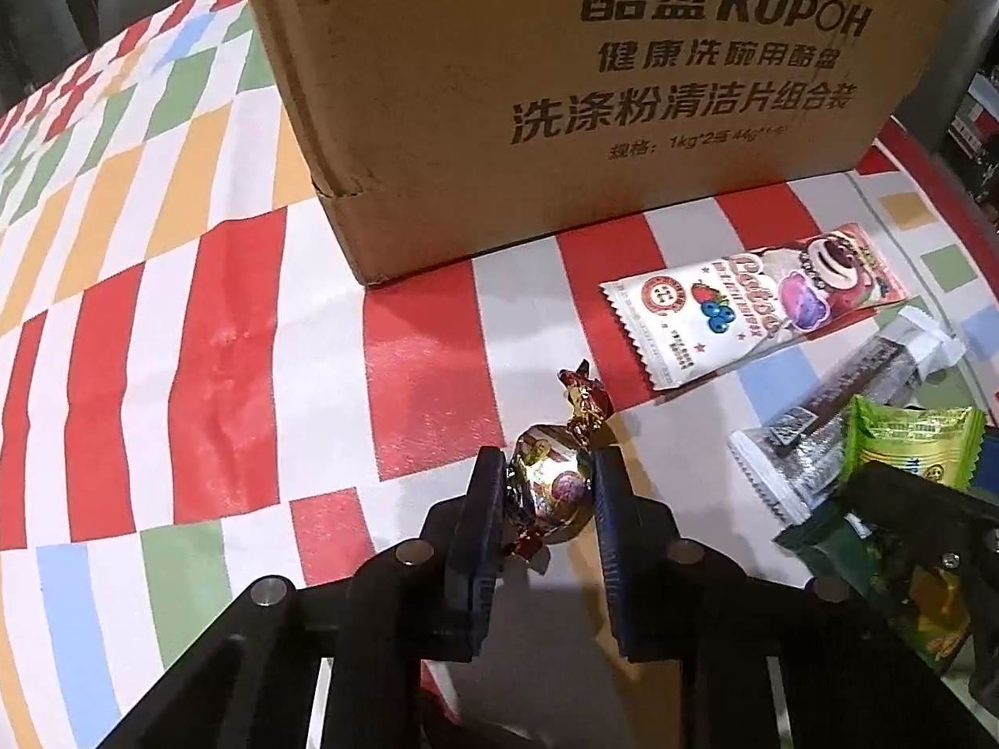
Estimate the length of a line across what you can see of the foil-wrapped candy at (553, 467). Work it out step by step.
Physical size ≈ 5.0 cm
Edge pixels: (536, 552), (574, 370)
Size in pixels = sqrt((574 - 536)^2 + (552 - 370)^2) = 186 px
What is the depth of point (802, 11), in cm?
10.2
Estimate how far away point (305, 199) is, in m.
0.172
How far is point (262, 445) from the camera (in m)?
0.127
